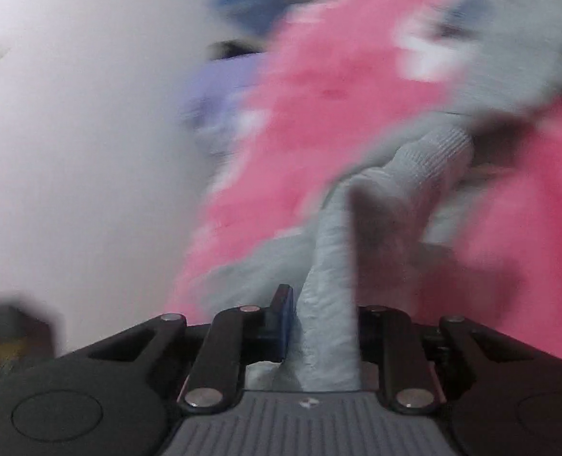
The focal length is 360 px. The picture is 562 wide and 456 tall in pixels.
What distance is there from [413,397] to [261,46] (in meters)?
1.904

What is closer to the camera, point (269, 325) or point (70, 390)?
point (70, 390)

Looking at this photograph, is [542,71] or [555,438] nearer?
[555,438]

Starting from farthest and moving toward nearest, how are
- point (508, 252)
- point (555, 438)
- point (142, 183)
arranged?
1. point (142, 183)
2. point (508, 252)
3. point (555, 438)

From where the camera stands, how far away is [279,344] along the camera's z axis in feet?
0.319

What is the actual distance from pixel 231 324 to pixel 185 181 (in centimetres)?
142.8

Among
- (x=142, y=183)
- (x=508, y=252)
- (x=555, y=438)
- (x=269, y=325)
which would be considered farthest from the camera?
(x=142, y=183)

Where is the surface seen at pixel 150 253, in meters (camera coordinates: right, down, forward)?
(-0.507, 0.095, 1.320)

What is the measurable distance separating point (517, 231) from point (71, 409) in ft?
0.928

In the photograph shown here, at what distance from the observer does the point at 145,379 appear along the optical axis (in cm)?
6.3

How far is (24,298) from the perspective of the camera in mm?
997

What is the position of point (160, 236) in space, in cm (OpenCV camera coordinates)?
(-47.6, 3.4, 135.4)

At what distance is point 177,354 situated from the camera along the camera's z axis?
84 mm

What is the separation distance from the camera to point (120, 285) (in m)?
1.229

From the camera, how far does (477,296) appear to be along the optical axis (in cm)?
23.4

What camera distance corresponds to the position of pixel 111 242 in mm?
1231

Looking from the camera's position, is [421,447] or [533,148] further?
[533,148]

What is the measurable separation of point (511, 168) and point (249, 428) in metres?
0.301

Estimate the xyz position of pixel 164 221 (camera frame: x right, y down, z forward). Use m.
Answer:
(-0.465, -0.027, 1.372)

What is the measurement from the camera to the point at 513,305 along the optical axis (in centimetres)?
20.6

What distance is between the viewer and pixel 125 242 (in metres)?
1.263

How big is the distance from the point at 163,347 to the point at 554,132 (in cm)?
32.5

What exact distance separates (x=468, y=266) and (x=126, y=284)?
124.3cm
